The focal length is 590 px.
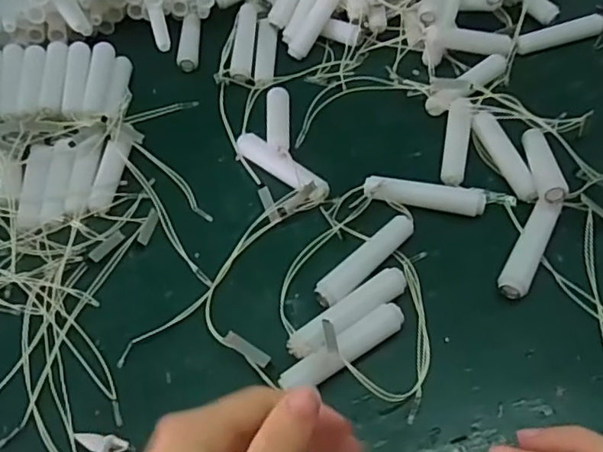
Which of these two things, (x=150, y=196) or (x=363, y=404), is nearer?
(x=363, y=404)

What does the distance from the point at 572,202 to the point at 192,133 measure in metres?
0.314

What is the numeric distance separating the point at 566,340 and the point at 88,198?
36.2cm

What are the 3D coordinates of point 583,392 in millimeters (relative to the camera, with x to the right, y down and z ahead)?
(172, 101, 358)

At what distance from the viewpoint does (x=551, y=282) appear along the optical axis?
407 millimetres

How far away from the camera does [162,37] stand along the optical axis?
21.36 inches

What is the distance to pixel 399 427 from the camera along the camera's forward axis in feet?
1.140

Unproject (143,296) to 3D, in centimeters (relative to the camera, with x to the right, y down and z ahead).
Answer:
(-11.2, 5.0, 41.3)

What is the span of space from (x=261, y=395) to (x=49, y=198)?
288 mm

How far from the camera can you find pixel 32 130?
493 mm

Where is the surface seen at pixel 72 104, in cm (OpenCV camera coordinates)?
(-19.9, -10.5, 51.0)

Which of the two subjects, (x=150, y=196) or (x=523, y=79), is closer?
(x=150, y=196)

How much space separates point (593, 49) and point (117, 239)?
470mm

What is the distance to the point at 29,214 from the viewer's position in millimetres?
450

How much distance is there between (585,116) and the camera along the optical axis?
1.537ft

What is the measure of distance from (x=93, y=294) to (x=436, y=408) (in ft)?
0.800

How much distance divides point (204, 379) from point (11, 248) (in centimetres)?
18.4

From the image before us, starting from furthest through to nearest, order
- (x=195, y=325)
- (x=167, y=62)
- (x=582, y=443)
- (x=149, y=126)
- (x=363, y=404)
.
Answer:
(x=167, y=62) → (x=149, y=126) → (x=195, y=325) → (x=363, y=404) → (x=582, y=443)

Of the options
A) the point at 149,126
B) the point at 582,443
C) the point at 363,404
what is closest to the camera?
the point at 582,443

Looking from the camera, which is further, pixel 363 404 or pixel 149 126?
pixel 149 126

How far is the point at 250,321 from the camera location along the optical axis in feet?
1.298

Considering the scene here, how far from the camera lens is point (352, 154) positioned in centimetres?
49.8

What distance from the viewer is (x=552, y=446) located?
232 mm
